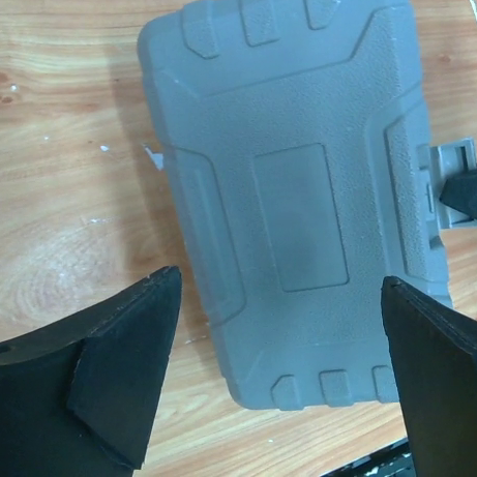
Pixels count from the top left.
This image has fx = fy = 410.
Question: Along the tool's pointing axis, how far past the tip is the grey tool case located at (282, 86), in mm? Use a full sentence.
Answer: The grey tool case located at (282, 86) lies ahead of the gripper tips, along the gripper axis, by 63 millimetres.

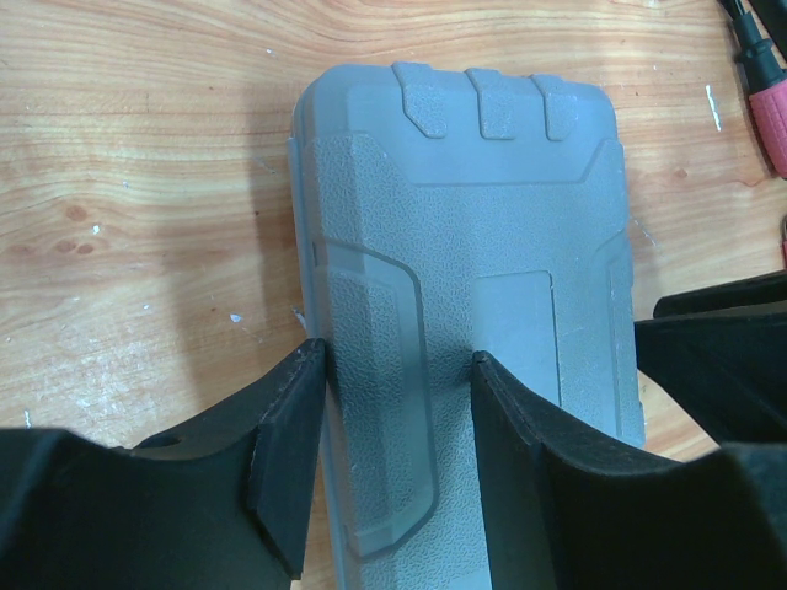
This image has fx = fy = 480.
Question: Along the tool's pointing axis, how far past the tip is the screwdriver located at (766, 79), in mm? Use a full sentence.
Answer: The screwdriver located at (766, 79) lies ahead of the gripper tips, along the gripper axis, by 185 millimetres.

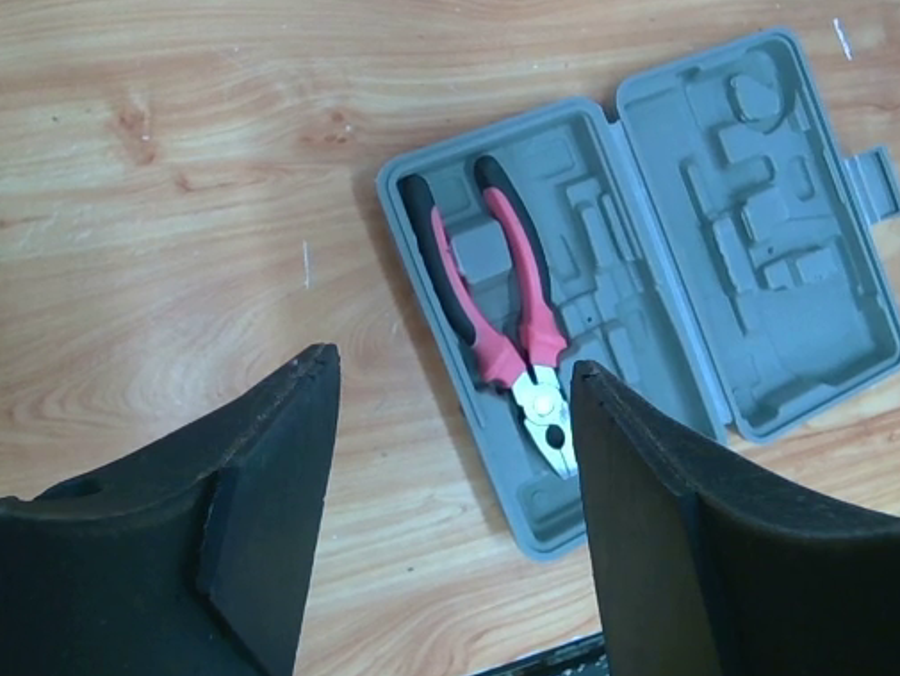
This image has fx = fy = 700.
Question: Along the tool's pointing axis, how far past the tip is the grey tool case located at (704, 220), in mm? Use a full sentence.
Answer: The grey tool case located at (704, 220) lies ahead of the gripper tips, along the gripper axis, by 188 millimetres.

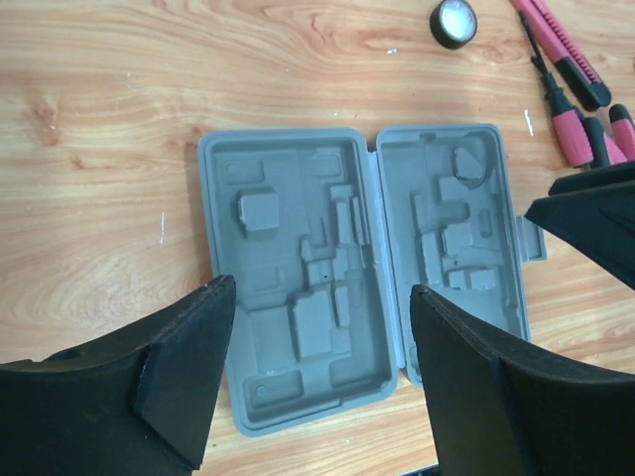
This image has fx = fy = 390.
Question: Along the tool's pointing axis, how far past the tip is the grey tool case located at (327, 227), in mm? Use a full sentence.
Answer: The grey tool case located at (327, 227) lies ahead of the gripper tips, along the gripper axis, by 111 millimetres.

